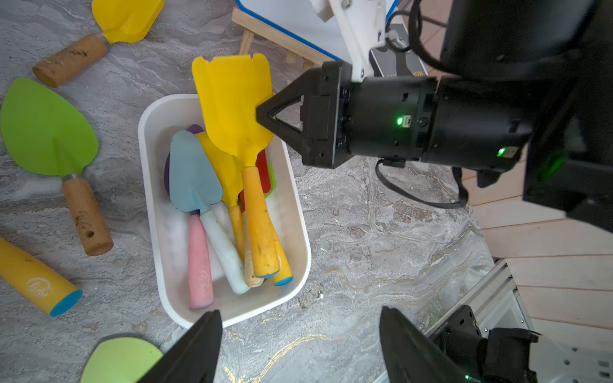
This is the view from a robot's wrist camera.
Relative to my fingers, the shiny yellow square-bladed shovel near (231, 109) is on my left.
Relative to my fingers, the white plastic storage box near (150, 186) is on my left.
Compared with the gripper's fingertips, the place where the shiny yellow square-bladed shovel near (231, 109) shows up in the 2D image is higher.
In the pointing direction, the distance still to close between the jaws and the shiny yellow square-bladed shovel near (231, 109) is 14.4 centimetres.
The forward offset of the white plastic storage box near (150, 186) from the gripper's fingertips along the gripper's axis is 13.4 centimetres.
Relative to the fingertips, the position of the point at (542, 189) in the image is higher.
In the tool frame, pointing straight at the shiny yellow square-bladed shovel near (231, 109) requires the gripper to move up.
